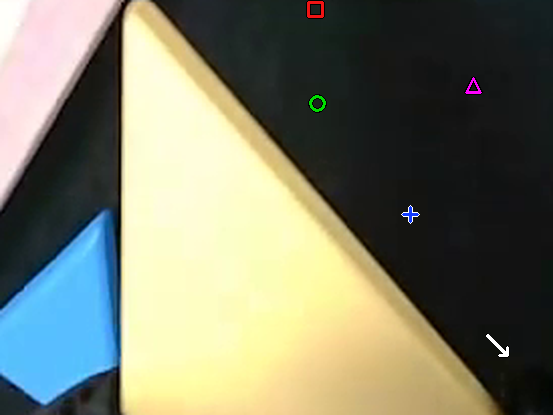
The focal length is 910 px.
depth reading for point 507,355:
16cm
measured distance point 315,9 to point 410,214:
4cm
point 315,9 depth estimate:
13cm
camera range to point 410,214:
14cm
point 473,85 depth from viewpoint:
14cm
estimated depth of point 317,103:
14cm
